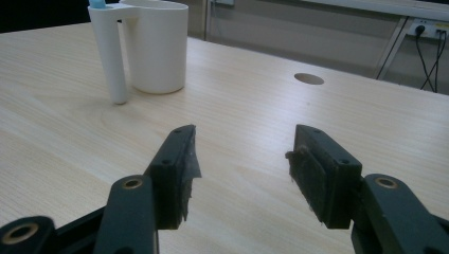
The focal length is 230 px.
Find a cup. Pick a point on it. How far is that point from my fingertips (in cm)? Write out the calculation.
Where the fingertips would meet: at (242, 140), depth ≈ 11.2 cm
Cup: at (155, 19), depth ≈ 23.2 cm
Ahead = object depth - fingertip depth = 23.2 - 11.2 = 12.0 cm
Right of the fingertips ≈ -7.9 cm
Down from the fingertips ≈ -11.5 cm
Total distance = √(ahead² + right² + down²) = √(12.0² + (-7.9)² + (-11.5)²) = 18.4 cm
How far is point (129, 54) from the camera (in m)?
0.262
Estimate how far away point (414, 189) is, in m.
0.189
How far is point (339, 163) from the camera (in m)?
0.070
